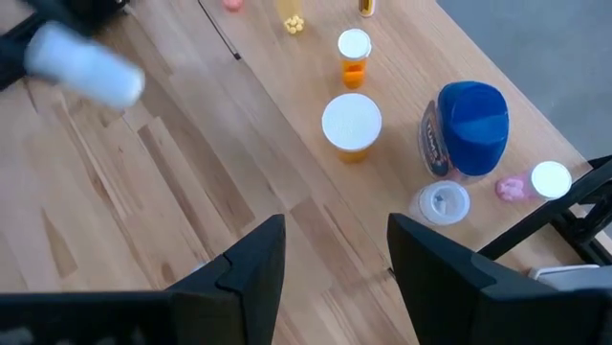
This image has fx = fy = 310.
The side-to-side move that centers the gripper on the broad white lid @ <354, 41> is 2 cm to the right.
With respect to the gripper tips, the lateral displacement of the white bottle @ <441, 201> is 9 cm to the right.
The white bottle @ <441, 201> appears at a camera distance of 23 cm.
In the pointing direction, the distance still to close between the jaws and the broad white lid @ <354, 41> is 18 cm.
The left-right offset of the white cap @ <351, 120> with respect to the end effector is 2 cm to the right.
To point straight at the white cap @ <351, 120>, the robot's hand shifts in its camera picture up.
